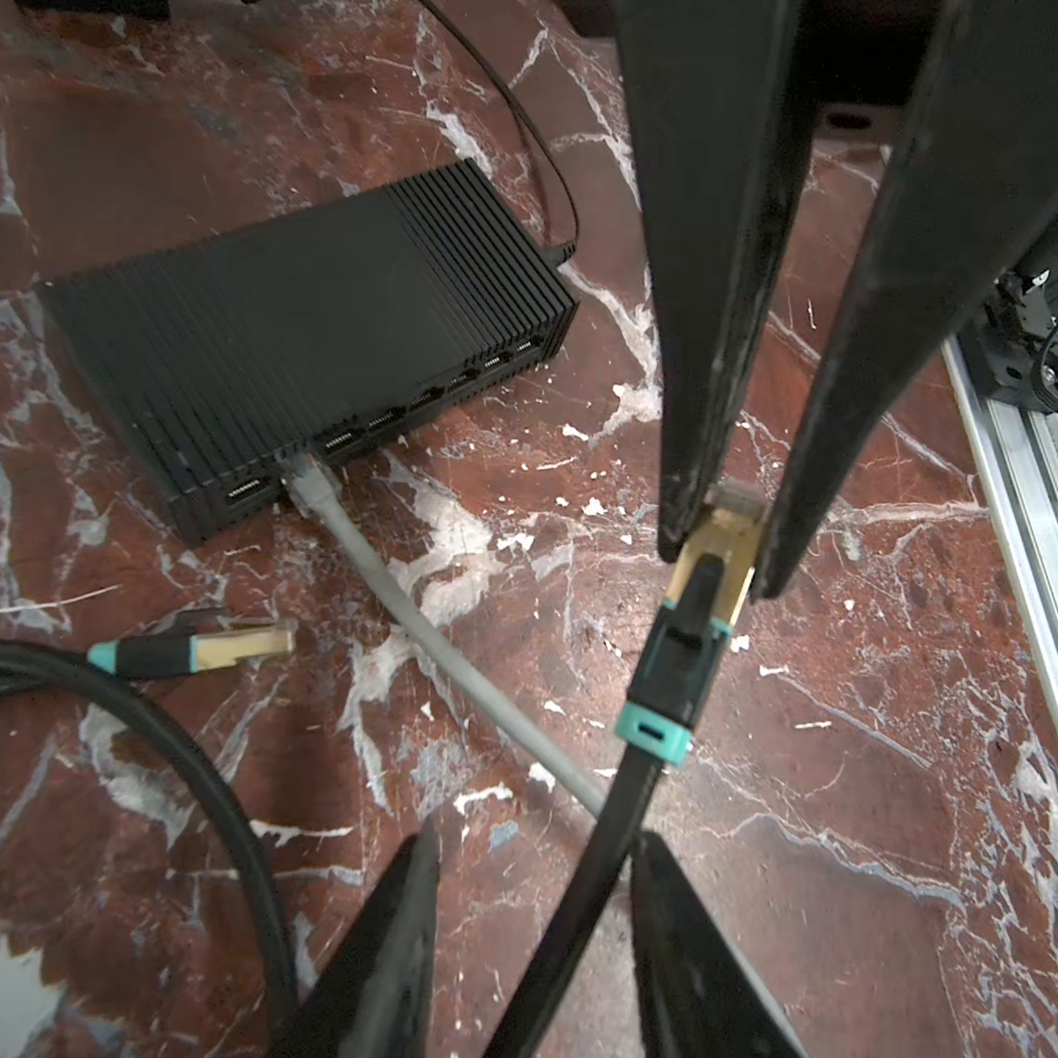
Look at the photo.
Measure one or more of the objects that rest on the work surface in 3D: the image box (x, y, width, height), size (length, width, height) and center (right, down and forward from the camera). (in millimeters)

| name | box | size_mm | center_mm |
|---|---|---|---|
| black network switch | [39, 160, 538, 386] | [134, 69, 28] | [-56, -56, 186] |

